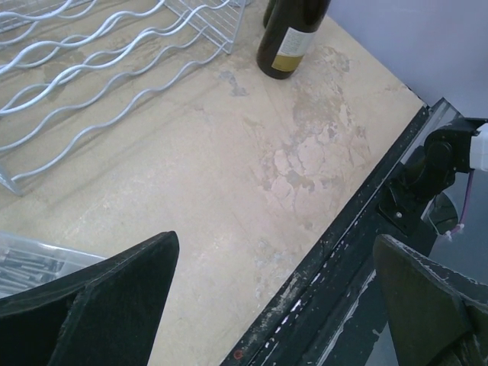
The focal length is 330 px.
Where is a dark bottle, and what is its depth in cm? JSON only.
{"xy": [297, 15], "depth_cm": 47.8}
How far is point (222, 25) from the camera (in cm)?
58.3
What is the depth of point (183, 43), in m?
0.527
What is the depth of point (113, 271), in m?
0.095
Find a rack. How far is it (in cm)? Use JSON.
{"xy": [207, 18], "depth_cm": 57.8}
